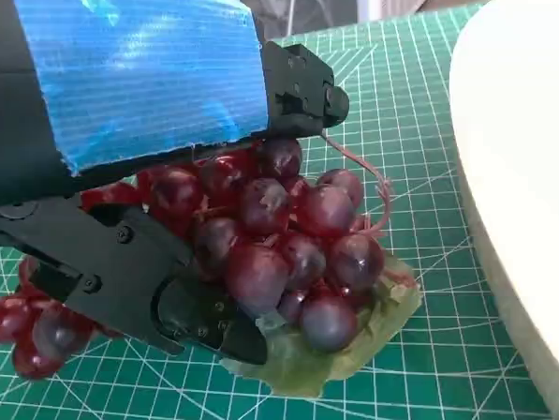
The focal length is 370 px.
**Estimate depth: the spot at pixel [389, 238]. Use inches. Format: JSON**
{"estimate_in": 8}

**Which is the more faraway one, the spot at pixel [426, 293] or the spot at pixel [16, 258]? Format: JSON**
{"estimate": "spot at pixel [16, 258]"}

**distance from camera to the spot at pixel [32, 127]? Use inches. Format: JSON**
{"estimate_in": 2}

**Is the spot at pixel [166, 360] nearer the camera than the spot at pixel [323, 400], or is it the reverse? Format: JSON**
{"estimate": "spot at pixel [323, 400]"}

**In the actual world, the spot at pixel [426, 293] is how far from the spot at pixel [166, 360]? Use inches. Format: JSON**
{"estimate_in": 5}

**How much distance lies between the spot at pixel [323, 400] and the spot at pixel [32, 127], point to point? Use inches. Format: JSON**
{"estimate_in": 6}

